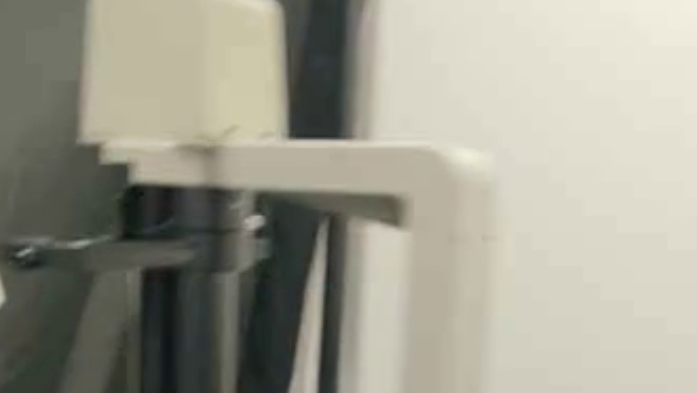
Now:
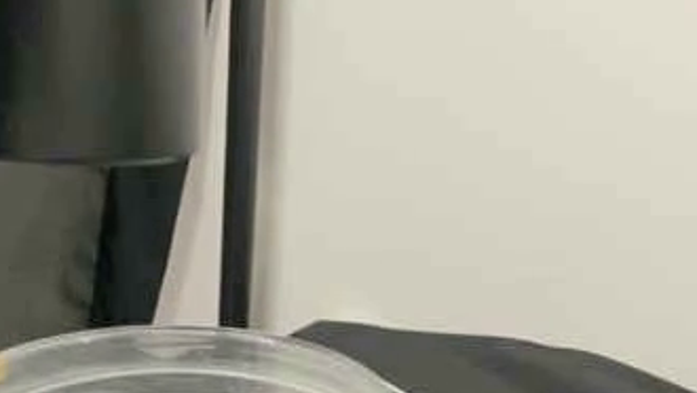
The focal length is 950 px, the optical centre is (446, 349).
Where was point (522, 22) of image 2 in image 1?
out of view
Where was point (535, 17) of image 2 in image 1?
out of view
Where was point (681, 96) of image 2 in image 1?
out of view
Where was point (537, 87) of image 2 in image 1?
out of view
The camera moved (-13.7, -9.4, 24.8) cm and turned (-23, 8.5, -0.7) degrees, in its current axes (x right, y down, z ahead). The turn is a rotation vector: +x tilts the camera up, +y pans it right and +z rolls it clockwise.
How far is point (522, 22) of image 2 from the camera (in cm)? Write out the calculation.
Same point in image 1: out of view, so can't triangulate
Depth ≈ 72.1 cm
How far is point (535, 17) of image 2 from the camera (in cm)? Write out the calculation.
Same point in image 1: out of view, so can't triangulate
Depth ≈ 71.7 cm
